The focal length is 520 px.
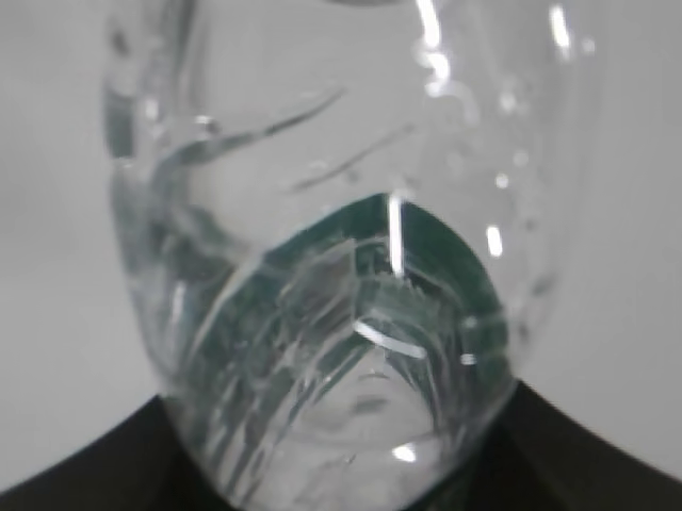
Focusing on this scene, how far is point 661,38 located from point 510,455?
33.4 centimetres

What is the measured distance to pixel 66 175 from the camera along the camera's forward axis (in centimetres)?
33.3

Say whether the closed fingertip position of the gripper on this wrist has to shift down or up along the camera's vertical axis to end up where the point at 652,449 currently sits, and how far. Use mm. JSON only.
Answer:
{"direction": "down", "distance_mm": 125}

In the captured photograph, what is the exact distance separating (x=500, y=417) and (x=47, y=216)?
1.081 feet

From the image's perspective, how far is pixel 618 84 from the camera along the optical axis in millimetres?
328

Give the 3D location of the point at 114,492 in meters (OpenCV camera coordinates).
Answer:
(-0.026, 0.030, 0.061)

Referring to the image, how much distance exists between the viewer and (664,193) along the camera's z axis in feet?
1.110

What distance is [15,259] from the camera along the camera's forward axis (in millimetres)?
326

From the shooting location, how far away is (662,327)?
355 millimetres

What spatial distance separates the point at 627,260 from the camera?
34.8 cm

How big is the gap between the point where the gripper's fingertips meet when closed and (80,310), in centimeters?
32.1

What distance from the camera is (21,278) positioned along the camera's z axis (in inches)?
13.24

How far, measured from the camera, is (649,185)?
1.109ft

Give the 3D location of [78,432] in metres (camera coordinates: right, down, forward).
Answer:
(-0.207, 0.154, 0.412)

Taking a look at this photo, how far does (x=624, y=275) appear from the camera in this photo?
35.0cm

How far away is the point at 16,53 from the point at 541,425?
319 mm

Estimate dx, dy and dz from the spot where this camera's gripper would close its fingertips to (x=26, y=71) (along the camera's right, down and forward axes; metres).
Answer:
(-0.176, -0.117, 0.173)

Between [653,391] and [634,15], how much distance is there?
0.248m

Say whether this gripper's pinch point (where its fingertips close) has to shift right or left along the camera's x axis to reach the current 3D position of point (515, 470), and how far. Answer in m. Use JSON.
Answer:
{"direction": "right", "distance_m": 0.026}

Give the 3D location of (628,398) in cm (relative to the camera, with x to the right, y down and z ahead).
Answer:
(19.8, 11.3, 36.8)

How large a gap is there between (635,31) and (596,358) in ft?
0.701

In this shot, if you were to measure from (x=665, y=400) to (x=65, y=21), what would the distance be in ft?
1.482
